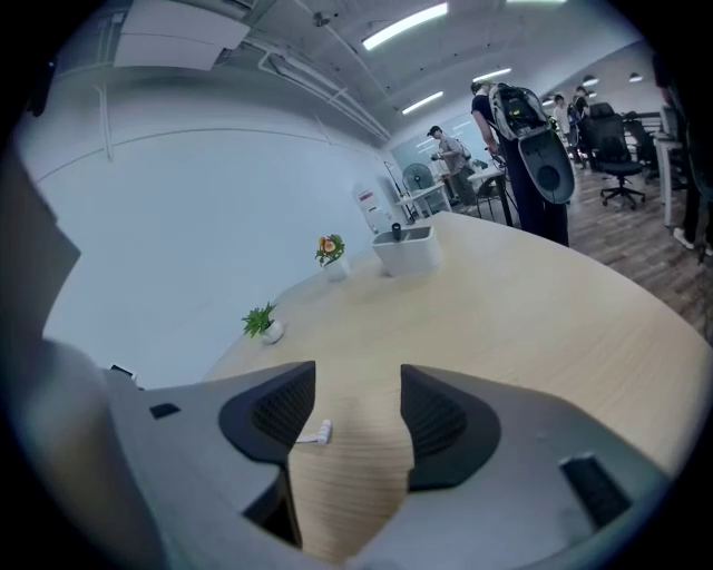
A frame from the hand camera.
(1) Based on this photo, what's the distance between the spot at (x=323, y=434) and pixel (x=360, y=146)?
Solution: 478.8 cm
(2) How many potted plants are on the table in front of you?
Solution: Two potted plants
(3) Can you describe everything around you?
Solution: A pale wooden table with a curved edge stretches out ahead, holding a few small things next to a plain light wall. Beyond it is a bright indoor workspace with long ceiling lights, dark office chairs and a wood-look floor. Several people are standing around in the background, including one wearing a large backpack-like device.
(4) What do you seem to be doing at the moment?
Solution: Reaching for a small white object
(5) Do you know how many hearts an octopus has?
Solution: An octopus has three hearts.
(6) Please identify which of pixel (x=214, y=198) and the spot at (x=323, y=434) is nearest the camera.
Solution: the spot at (x=323, y=434)
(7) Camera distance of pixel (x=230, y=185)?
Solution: 92.1 cm
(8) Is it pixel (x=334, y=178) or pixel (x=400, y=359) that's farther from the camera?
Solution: pixel (x=334, y=178)
